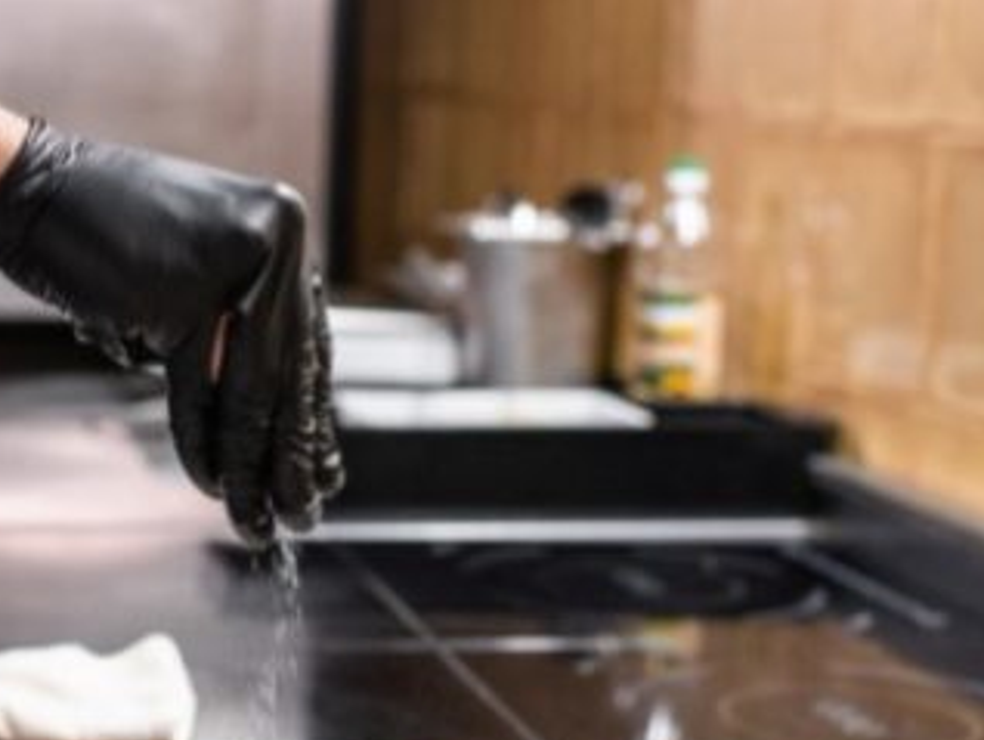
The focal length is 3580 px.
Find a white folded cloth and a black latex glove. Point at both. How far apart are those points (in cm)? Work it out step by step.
White folded cloth: pixel (57, 701), depth ≈ 156.8 cm
Black latex glove: pixel (177, 301), depth ≈ 136.7 cm
Gap in the image plane ≈ 17.5 cm
Depth gap = 156.8 − 136.7 = 20.1 cm
Total distance = √(gap in the image plane² + depth gap²) = √(17.5² + 20.1²) = 26.7 cm
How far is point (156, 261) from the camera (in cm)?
136.2
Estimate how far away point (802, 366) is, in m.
2.181
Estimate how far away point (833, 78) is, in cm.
212.4
